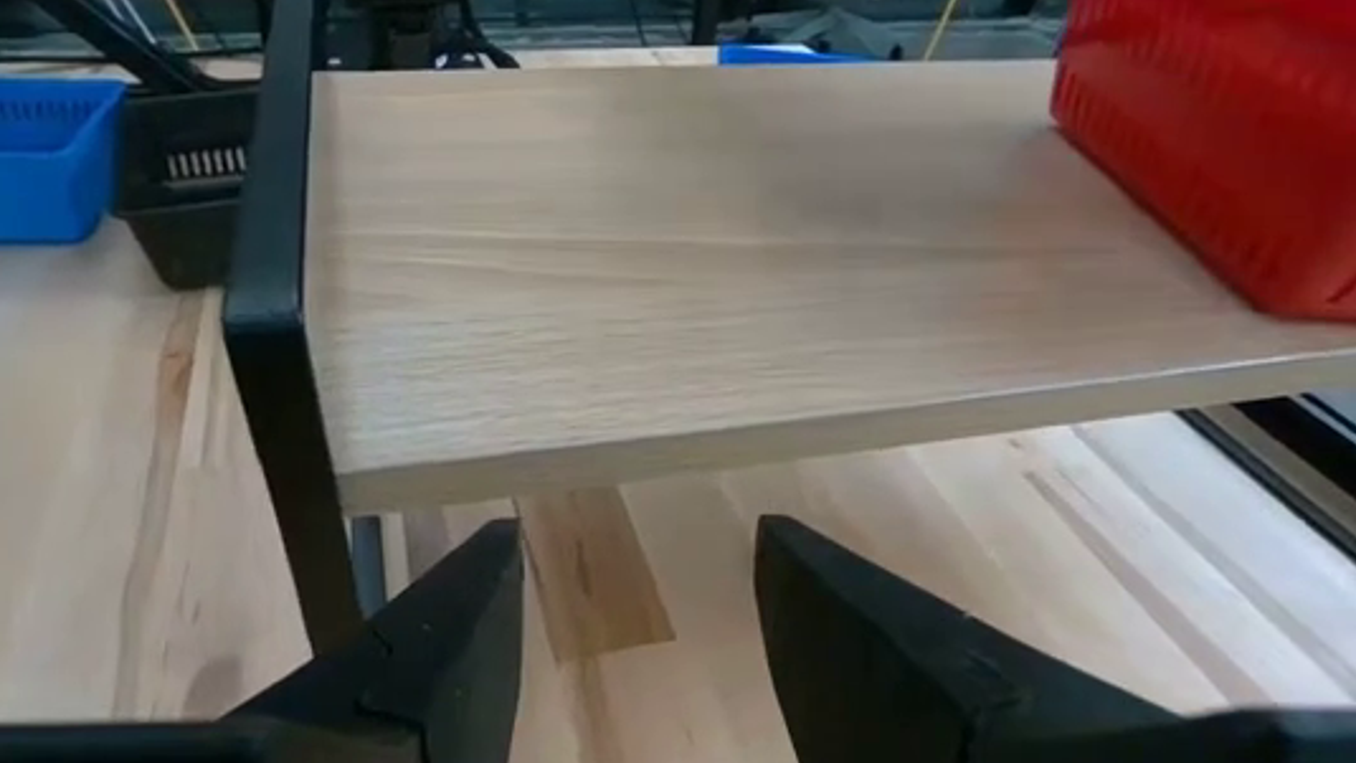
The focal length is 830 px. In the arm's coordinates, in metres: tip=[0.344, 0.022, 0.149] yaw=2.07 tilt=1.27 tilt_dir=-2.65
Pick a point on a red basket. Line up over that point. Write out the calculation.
Red basket: at (1210, 74)
Where the gripper would land: below the picture
Gap right in the picture: about 0.149 m
Gap up in the picture: about 0.144 m
Picture right, in the arm's axes = (cos(yaw), sin(yaw)) = (cos(2.07), sin(2.07)) = (-0.479, 0.878)
Picture up, in the arm's axes = (-sin(yaw), cos(yaw)) = (-0.878, -0.479)
Move = gap right * picture right + gap up * picture up = 0.149 * (-0.479, 0.878) + 0.144 * (-0.878, -0.479) = (-0.198, 0.062) m
Target = tip + move = (0.344, 0.022) + (-0.198, 0.062) = (0.146, 0.084) m
Length of the move = sqrt((-0.198)^2 + 0.062^2) = 0.207 m
Already lined up (within 0.02 m)? 0.207 >= 0.02, so no
